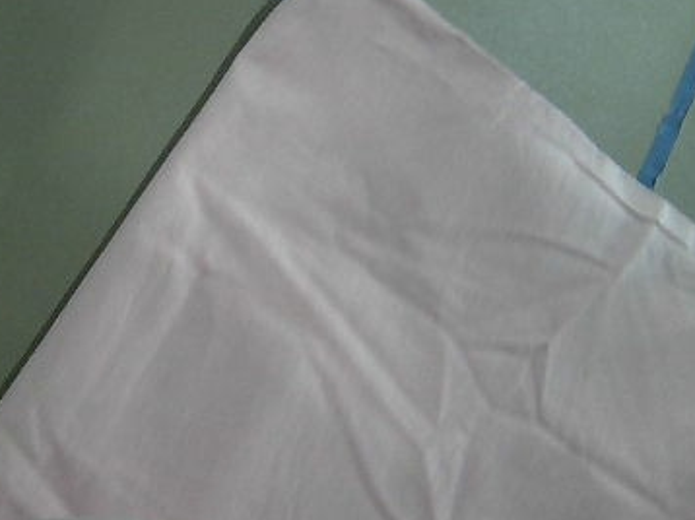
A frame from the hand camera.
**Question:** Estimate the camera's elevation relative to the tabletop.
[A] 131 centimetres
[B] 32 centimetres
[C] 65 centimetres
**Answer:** B

